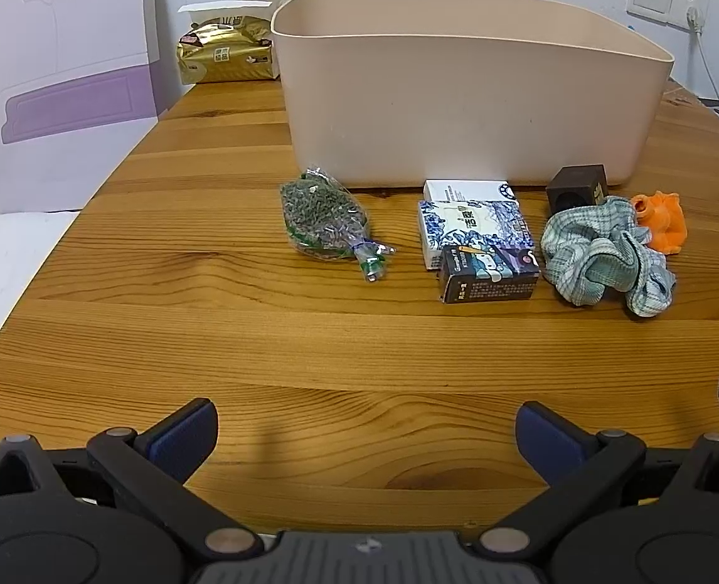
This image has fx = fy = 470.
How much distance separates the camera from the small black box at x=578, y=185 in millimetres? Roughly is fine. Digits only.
268
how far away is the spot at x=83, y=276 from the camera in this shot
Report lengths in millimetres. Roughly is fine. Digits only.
281
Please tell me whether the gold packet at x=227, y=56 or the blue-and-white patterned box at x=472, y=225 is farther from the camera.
gold packet
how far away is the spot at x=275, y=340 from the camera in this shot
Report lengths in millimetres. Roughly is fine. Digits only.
238
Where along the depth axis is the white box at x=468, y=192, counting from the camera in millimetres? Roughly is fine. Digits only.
303
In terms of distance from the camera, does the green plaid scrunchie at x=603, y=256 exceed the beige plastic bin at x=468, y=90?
No.
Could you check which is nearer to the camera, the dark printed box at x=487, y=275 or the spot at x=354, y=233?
dark printed box at x=487, y=275
